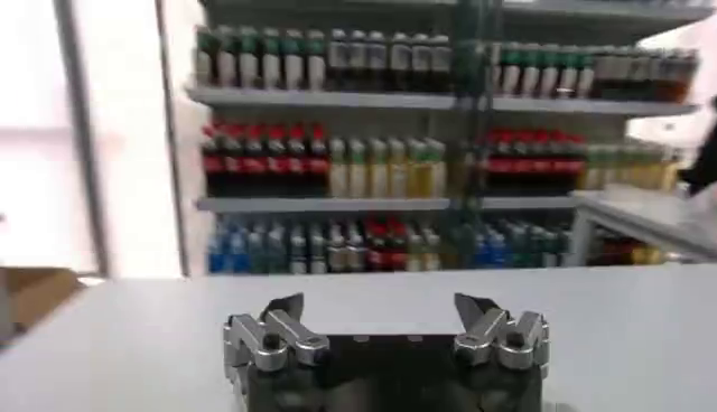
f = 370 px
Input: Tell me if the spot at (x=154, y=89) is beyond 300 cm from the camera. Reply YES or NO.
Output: NO
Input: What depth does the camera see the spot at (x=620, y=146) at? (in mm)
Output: Looks like 1445 mm.
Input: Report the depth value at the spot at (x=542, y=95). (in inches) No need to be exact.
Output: Maybe 53 in.
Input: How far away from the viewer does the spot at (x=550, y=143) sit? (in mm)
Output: Maybe 1390 mm.
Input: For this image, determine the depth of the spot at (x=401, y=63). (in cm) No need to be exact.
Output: The depth is 126 cm.
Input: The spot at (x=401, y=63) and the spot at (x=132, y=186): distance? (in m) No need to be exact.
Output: I get 1.42 m.
